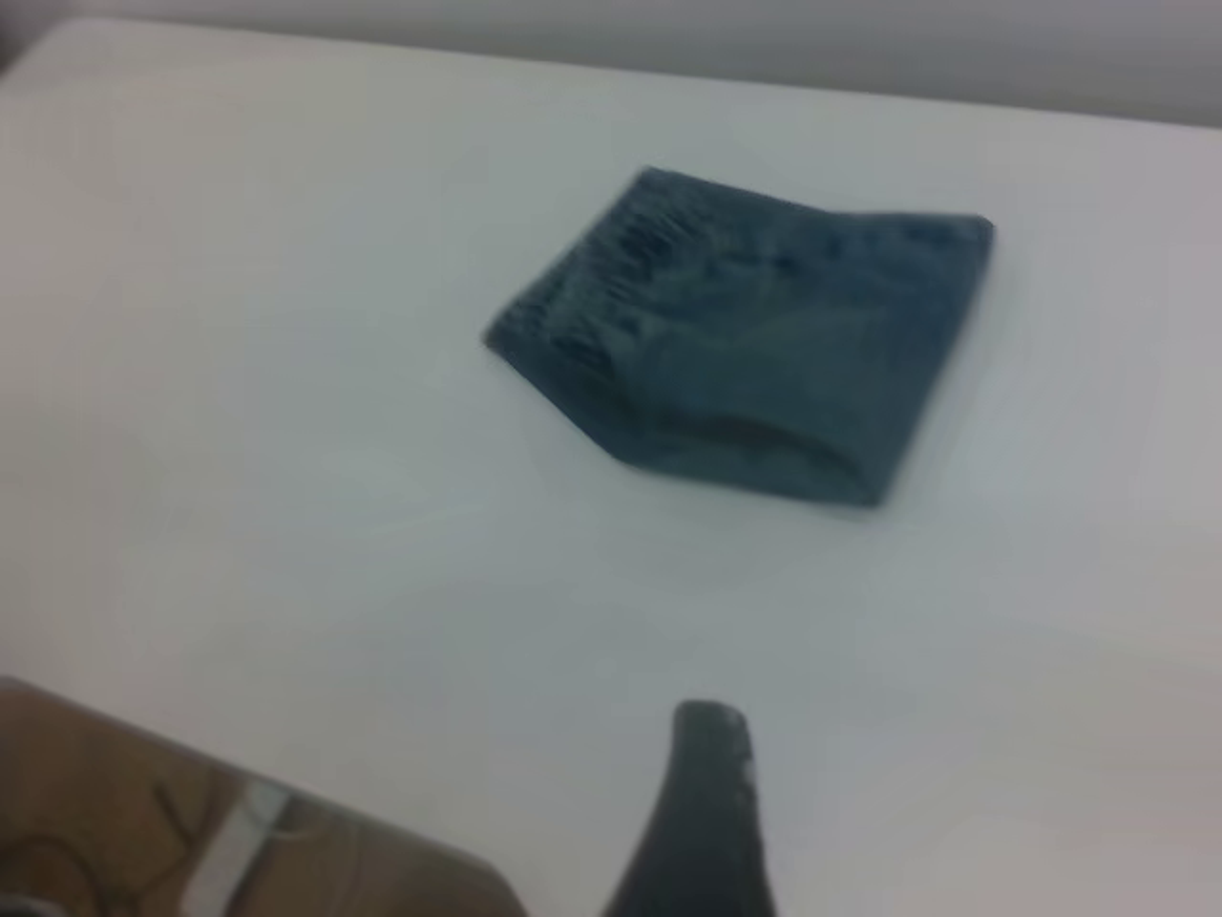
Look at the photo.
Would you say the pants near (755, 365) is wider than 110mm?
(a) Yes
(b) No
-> a
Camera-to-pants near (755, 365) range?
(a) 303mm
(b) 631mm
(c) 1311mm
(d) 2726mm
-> b
